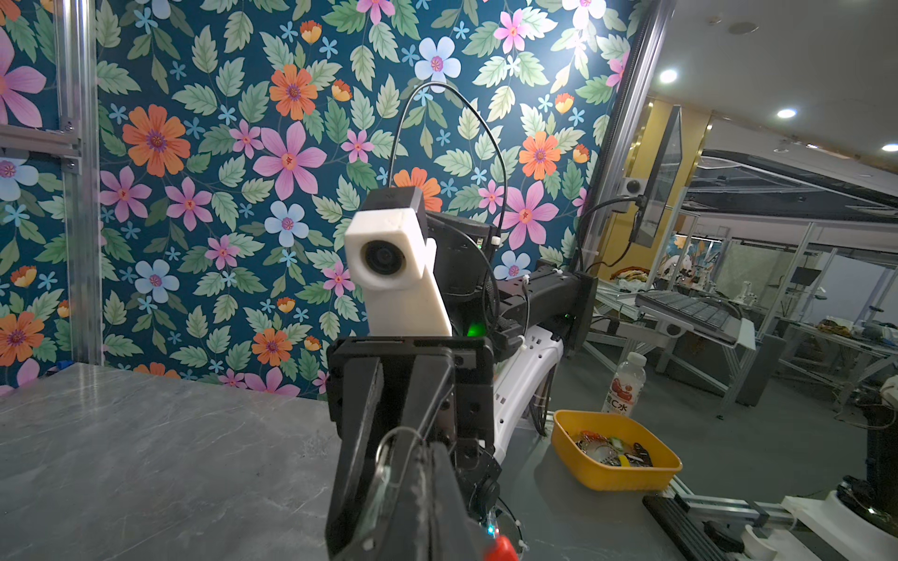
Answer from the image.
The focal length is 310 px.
(1) How wide must the gripper open to fit around the yellow bin in mm? Leave out the unit.
Solution: 256
(2) Identify whichever of the yellow bin and the bottle lies farther from the camera.
Solution: bottle
